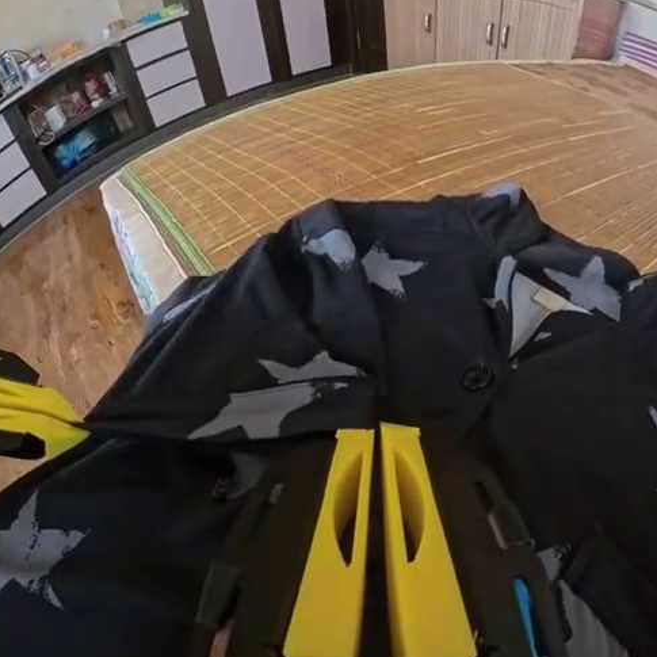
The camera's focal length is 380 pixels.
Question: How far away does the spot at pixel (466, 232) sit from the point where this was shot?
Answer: Depth: 33.9 cm.

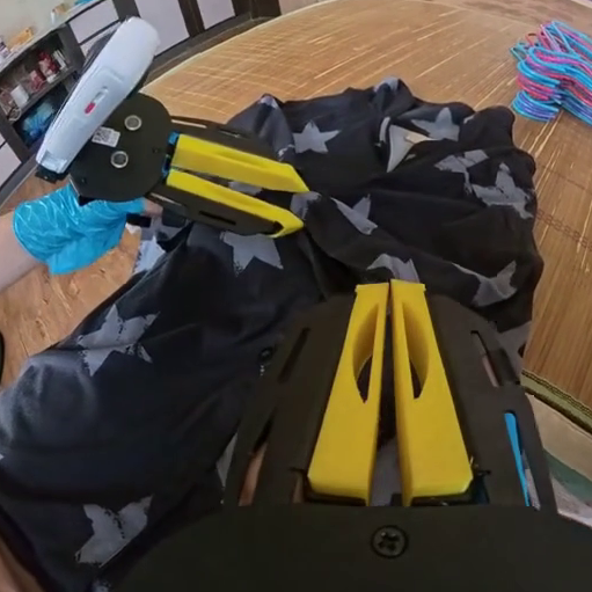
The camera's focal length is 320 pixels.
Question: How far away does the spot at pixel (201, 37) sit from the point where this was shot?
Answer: Depth: 248.2 cm.

